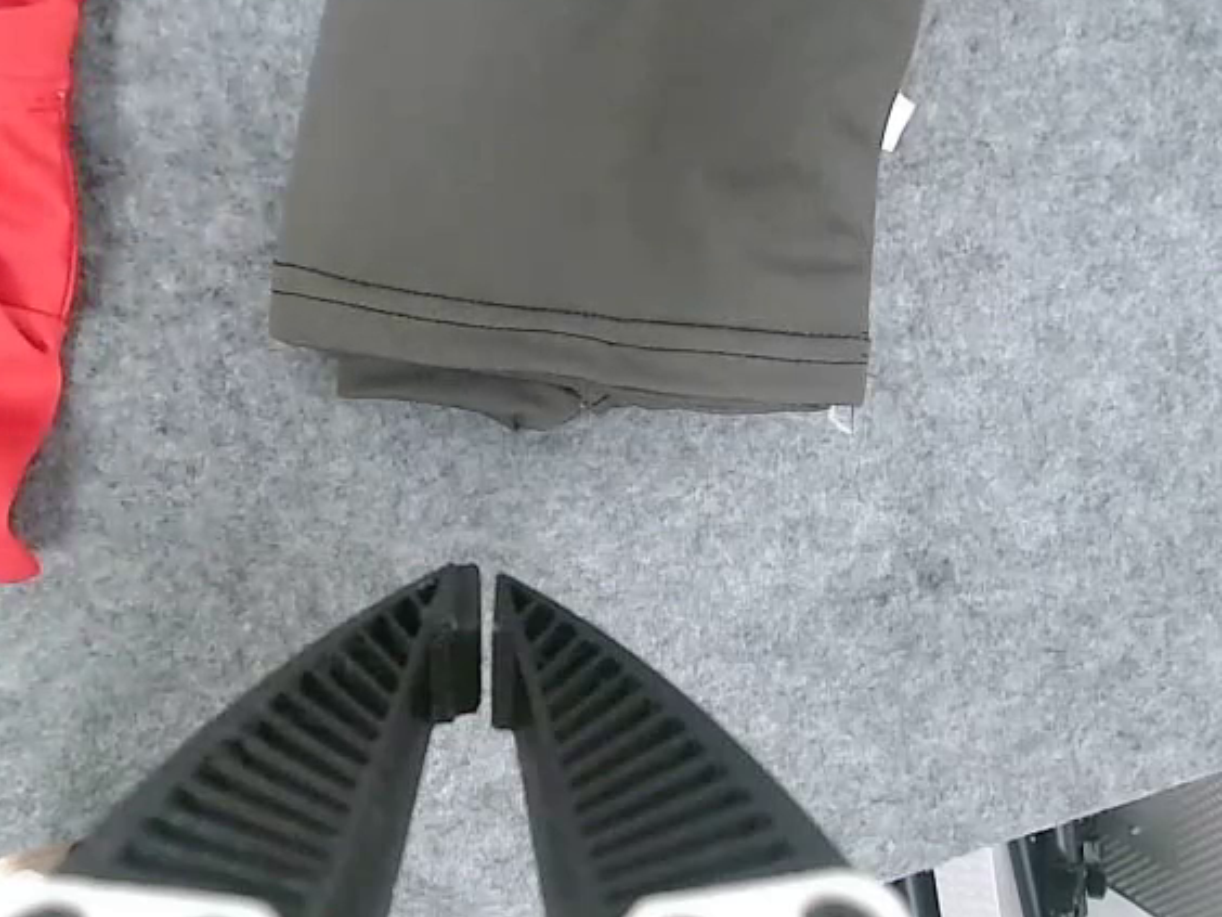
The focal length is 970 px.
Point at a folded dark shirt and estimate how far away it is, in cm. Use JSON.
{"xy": [594, 133], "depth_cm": 25.3}
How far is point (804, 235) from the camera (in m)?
0.256
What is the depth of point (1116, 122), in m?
0.308
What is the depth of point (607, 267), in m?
0.256
